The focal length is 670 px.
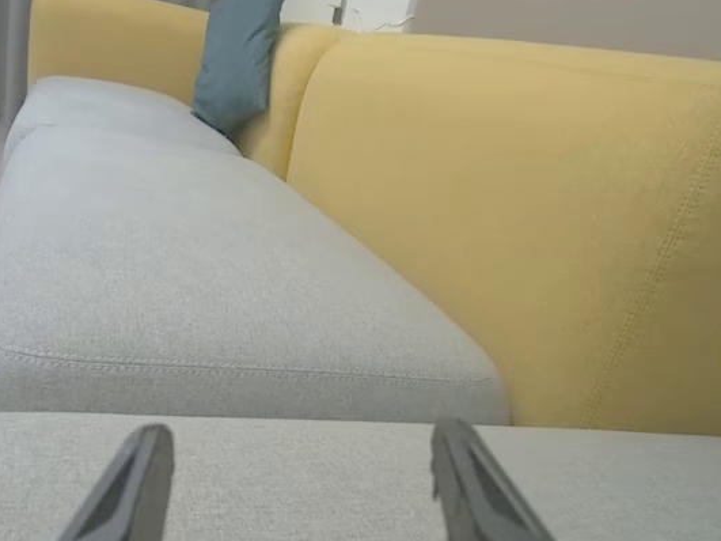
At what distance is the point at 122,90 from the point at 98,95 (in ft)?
0.953

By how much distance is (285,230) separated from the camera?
36.93 inches

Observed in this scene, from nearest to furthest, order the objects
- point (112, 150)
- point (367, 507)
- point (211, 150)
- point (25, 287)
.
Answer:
1. point (367, 507)
2. point (25, 287)
3. point (112, 150)
4. point (211, 150)

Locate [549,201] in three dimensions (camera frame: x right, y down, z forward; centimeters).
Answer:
(20.6, -7.2, 77.7)

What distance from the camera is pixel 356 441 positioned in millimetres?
414

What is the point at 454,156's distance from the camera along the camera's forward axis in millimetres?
970

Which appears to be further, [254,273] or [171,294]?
[254,273]

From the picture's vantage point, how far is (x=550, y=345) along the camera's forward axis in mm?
734

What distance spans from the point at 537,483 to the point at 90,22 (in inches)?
103.02

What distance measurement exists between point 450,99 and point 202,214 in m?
0.392

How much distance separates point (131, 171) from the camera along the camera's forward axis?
104.2 cm

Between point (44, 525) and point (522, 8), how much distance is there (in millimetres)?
1409

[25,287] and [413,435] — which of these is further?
[25,287]

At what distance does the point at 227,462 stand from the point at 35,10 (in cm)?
266.2

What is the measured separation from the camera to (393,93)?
1185 millimetres

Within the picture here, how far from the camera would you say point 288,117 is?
65.70 inches

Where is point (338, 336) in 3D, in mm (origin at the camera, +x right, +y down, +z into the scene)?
(-21, 65, 647)

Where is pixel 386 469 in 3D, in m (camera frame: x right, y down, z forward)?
(0.016, 0.118, 0.385)

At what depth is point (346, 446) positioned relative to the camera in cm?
40.3

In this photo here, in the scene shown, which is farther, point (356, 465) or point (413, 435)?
point (413, 435)

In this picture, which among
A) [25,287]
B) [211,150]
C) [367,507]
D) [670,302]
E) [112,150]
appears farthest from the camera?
[211,150]

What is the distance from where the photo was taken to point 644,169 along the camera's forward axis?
0.678m

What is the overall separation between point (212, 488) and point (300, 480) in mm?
51
